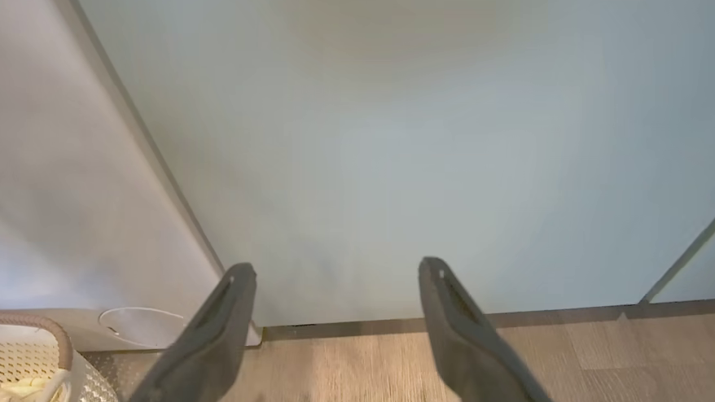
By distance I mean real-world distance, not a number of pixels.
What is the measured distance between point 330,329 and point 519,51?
1.340 ft

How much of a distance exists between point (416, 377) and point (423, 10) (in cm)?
41.4

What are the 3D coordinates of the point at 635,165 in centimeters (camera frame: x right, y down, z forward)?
(19.3, -2.4, 27.8)

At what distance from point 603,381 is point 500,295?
0.192 metres

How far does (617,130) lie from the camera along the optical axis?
253 millimetres

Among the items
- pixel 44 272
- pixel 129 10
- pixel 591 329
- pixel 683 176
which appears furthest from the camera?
pixel 591 329

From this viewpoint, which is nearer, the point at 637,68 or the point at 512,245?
the point at 637,68

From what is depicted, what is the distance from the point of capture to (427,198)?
0.950 feet

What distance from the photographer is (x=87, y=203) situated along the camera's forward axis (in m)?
0.275

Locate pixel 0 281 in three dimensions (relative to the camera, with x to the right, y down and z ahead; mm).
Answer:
(-337, 75, 344)

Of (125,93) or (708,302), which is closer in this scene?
(125,93)

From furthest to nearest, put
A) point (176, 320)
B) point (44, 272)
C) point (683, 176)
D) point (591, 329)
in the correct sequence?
point (591, 329), point (176, 320), point (44, 272), point (683, 176)

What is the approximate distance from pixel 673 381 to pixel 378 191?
1.479ft

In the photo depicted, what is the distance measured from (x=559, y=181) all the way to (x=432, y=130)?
109mm

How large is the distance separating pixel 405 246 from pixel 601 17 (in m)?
0.202

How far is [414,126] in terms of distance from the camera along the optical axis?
0.241 metres

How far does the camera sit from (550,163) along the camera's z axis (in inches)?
10.67

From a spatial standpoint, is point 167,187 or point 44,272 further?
point 44,272

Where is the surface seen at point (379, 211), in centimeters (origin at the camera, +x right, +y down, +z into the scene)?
(1.7, 0.9, 29.8)

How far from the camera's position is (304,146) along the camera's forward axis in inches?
9.75

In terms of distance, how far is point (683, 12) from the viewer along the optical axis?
200 millimetres

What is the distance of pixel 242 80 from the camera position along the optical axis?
212 millimetres

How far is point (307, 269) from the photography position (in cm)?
35.2
